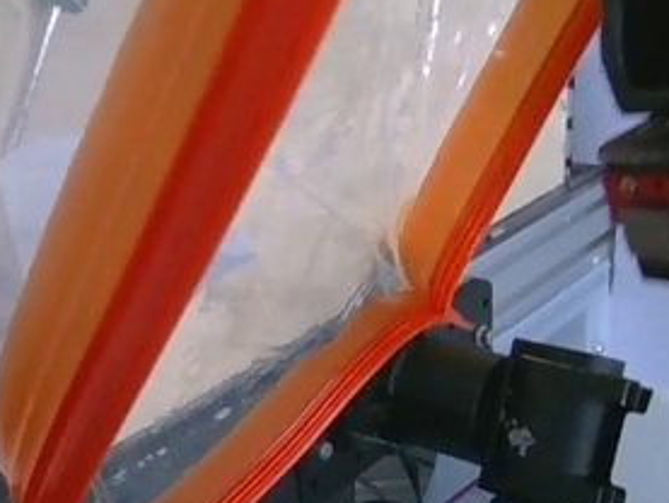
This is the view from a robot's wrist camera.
Relative to the camera, the spot at pixel [479, 320] sits at a depth of 0.69 meters.
The picture puts the spot at pixel [329, 199] at a depth of 0.56 meters.
Of the spot at pixel [126, 332] and the spot at pixel [365, 259], the lower depth value goes to the spot at pixel [126, 332].
The spot at pixel [426, 8] is at a depth of 0.60 meters.
Seen from the camera, the spot at pixel [638, 472] lies at a depth of 0.53 meters.
The segment joining the spot at pixel [329, 199] and the spot at pixel [426, 8] has a length of 0.13 meters.
The spot at pixel [339, 119] lies at roughly 0.55 meters from the camera.
The estimated distance from the spot at pixel [365, 259] to the spot at pixel [126, 332] is 0.49 meters.
